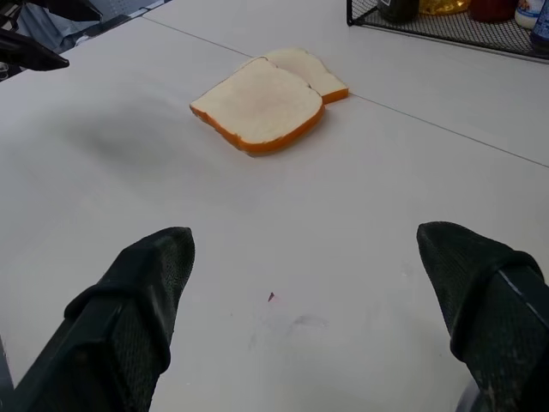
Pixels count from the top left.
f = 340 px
Q: What distance separates the spot at (501,289) from the camera? Answer in a sentence.
A: Along the camera's viewing axis, the spot at (501,289) is 6.4 centimetres out.
Q: Can you tell how far the spot at (145,365) is from the camera? Tell me briefly.
A: The spot at (145,365) is at a depth of 6.7 centimetres.
Q: Estimate the camera's range to the spot at (172,275). Tell me briefly.
A: The depth of the spot at (172,275) is 8.5 centimetres.
Q: need distance the spot at (33,342) to the spot at (501,289)
Answer in a sentence.
A: The straight-line distance between the spot at (33,342) and the spot at (501,289) is 28.8 centimetres.
Q: The spot at (313,135) or the spot at (33,342): which one is farther away from the camera? Answer in a sentence.
A: Measured from the camera, the farther of the spot at (313,135) and the spot at (33,342) is the spot at (313,135).
